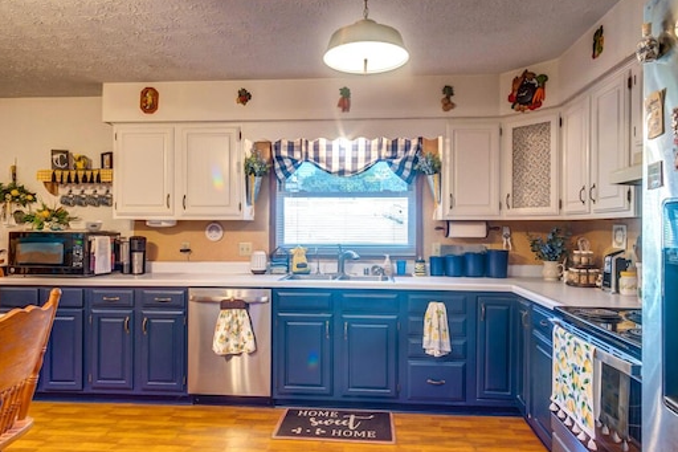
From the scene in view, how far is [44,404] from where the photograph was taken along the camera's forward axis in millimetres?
3195

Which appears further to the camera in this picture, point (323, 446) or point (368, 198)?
point (368, 198)

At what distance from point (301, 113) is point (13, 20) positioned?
6.11 feet

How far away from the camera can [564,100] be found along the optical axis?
2.95 meters

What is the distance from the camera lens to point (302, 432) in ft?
9.02

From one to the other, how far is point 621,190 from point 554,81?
1.05 metres

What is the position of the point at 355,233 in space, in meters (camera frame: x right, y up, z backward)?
(0.14, -0.07, -3.72)

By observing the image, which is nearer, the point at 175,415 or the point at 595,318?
the point at 595,318

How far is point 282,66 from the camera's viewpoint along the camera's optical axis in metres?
3.20

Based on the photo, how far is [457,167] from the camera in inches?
133

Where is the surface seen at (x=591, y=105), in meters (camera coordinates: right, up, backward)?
(1.53, 0.73, -2.68)

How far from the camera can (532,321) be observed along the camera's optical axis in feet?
8.76

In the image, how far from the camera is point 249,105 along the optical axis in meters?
3.51

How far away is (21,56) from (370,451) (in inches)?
136

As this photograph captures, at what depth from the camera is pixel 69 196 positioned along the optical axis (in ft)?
12.9

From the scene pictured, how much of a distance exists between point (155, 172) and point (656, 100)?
10.9 ft

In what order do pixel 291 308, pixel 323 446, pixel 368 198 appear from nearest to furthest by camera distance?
pixel 323 446 < pixel 291 308 < pixel 368 198

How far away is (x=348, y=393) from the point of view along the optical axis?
3.08m

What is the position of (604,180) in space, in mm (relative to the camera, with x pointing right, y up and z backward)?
(1534, 261, -2552)

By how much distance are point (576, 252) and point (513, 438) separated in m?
1.27

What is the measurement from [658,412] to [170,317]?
2871mm

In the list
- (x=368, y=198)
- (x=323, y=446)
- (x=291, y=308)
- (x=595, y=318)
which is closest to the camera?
(x=595, y=318)

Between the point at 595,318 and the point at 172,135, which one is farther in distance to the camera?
the point at 172,135
